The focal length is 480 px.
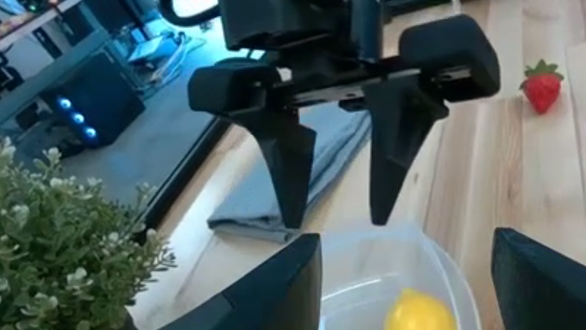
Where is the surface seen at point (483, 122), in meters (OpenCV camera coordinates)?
(0.187, -0.042, 0.446)

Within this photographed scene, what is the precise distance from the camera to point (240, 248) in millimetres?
471

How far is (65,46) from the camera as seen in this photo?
3.882m

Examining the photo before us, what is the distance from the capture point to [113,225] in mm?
316

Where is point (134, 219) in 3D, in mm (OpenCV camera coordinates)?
(-105, 37, 337)

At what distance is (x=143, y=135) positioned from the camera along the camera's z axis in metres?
3.296

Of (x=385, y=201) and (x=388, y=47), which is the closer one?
(x=385, y=201)

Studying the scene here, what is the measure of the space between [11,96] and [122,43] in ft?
3.724

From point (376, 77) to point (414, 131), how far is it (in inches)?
1.46

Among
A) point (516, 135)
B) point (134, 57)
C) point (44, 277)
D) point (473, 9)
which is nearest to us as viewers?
point (44, 277)

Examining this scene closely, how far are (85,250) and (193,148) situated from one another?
14.54 inches

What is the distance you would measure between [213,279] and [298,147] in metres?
0.204

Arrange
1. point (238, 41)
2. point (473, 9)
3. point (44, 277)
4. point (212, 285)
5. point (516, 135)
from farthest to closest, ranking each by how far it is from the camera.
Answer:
point (473, 9) > point (212, 285) > point (516, 135) > point (44, 277) > point (238, 41)

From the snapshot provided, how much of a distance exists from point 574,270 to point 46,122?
384.7 cm

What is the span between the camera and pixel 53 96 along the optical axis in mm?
3326

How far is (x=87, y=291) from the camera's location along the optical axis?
283mm

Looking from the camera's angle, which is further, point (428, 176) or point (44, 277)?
point (428, 176)

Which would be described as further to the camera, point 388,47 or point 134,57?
point 134,57

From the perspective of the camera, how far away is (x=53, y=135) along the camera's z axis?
3.570 m

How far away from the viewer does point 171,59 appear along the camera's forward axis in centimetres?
413.7

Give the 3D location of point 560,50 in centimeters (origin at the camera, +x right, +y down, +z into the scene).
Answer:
(28.9, -12.5, 47.9)

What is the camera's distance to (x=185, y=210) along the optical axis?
574 millimetres

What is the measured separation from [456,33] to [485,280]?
17.7 cm
